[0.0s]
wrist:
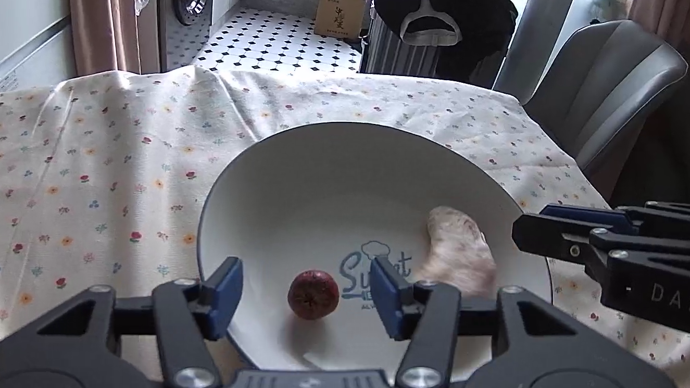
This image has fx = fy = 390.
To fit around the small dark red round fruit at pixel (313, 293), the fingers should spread 1.1 in.
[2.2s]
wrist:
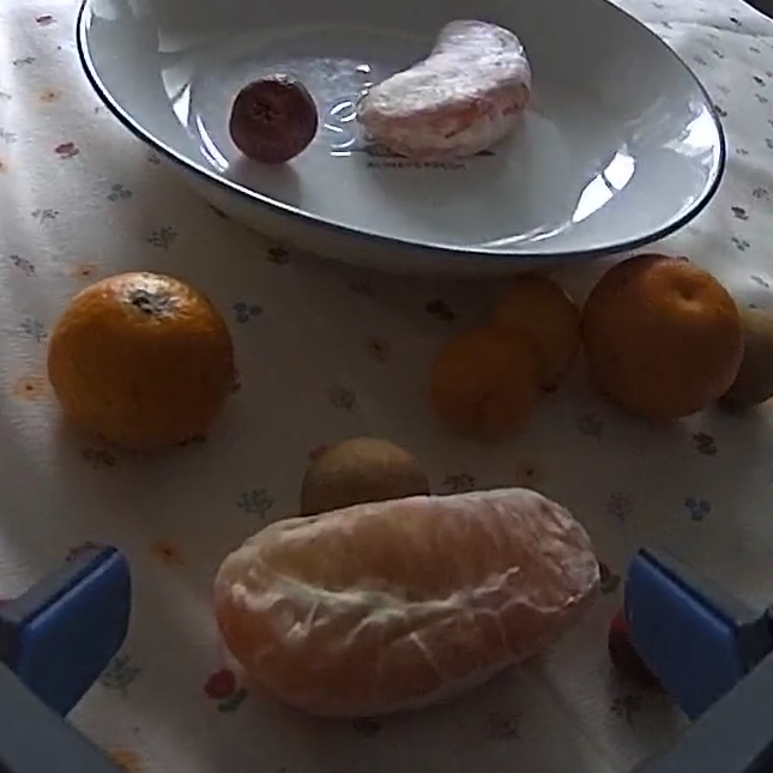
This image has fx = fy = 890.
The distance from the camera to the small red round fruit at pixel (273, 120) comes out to 9.9 in.
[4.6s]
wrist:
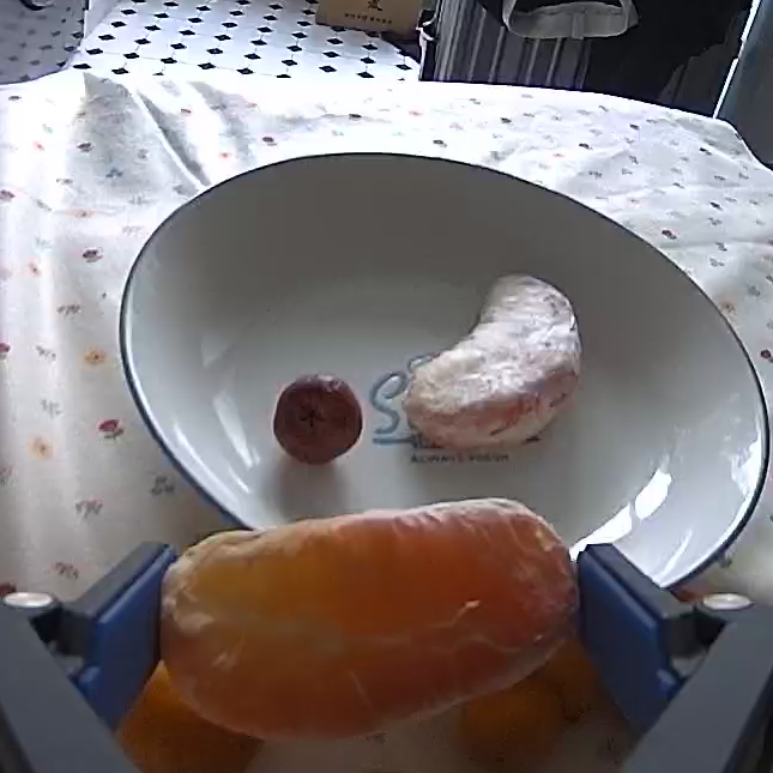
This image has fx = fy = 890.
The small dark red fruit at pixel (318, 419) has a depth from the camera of 10.2 in.
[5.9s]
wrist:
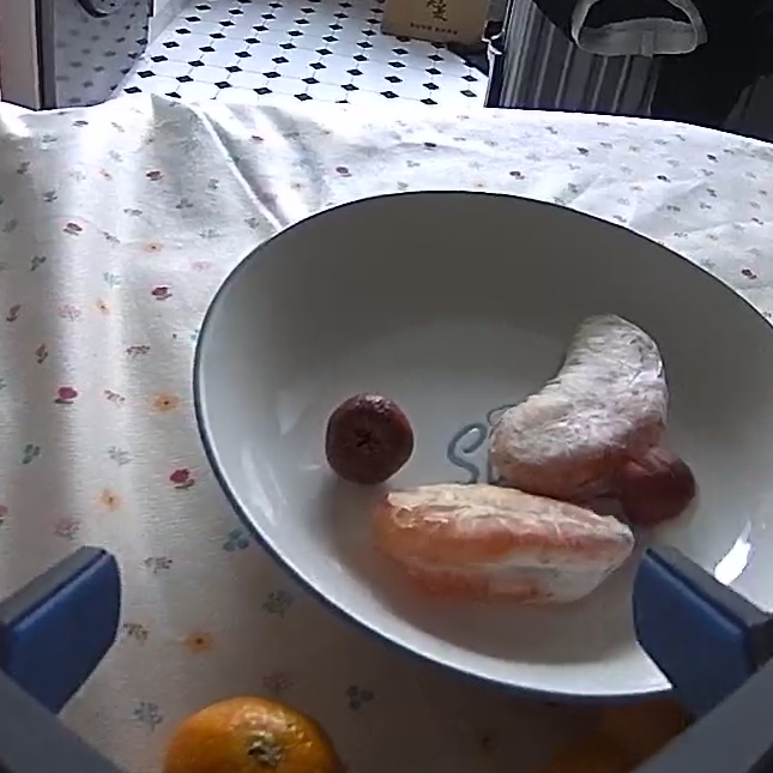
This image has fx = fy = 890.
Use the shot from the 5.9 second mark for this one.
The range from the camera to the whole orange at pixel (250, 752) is 6.8 in.
